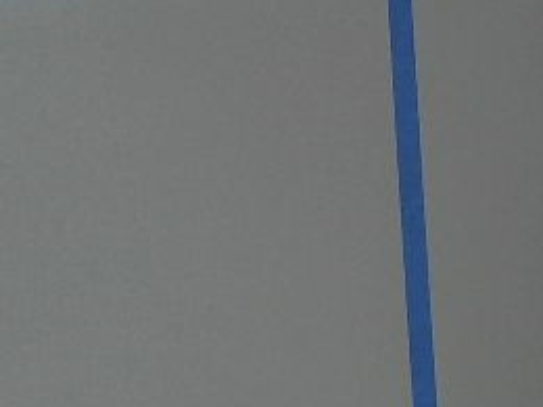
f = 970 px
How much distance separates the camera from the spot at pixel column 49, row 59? Maybe 41.9 cm.
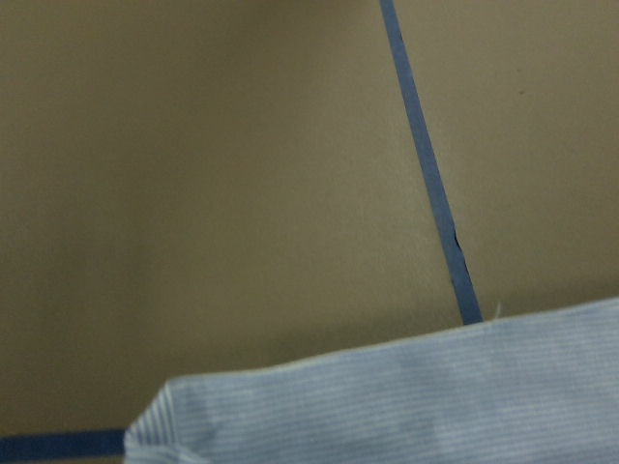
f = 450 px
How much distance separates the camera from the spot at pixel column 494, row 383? Maybe 19.3 cm.
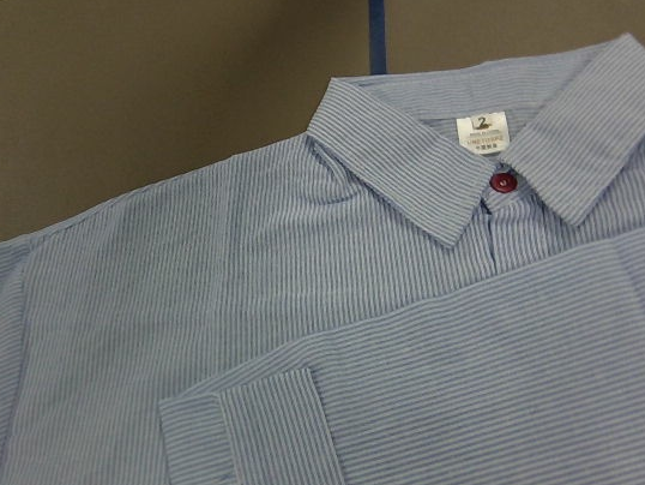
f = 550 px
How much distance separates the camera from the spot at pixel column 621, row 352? Maybe 24.0 cm.
